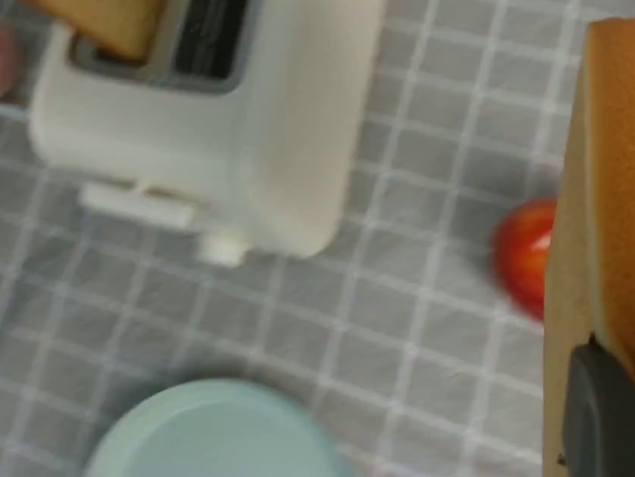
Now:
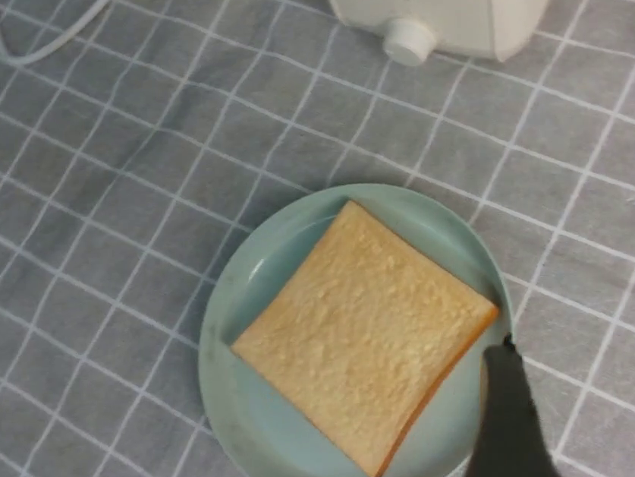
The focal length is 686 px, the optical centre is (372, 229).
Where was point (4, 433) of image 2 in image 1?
out of view
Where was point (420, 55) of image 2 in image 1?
[234, 261]
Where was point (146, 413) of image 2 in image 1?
out of view
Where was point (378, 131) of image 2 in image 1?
[215, 314]
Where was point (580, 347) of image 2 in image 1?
out of view
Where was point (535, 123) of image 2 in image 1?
[356, 307]
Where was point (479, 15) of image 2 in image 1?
[283, 241]
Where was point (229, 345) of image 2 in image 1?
out of view
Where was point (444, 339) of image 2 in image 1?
out of view
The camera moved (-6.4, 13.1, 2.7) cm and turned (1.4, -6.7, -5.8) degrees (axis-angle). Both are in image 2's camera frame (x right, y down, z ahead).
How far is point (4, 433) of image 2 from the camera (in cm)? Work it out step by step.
In image 1: out of view, so can't triangulate
Estimated depth ~ 45.6 cm
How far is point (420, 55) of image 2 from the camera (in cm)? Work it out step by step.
In image 1: (234, 261)
Lens distortion: small
Without the rotation = (234, 261) rotated by (-1.4, 6.7, 5.8) degrees = (312, 267)
Disparity in y = 267 - 55 = 212 px
Pixels from centre = 267 - 229 = 38 px
Depth = (focal length * move down - pixels from centre * move ahead) / disparity = (686 * 13.1 - 38 * 2.7) / 212 = (8986.6 - 102.6) / 212 = 8884 / 212 = 41.9 cm
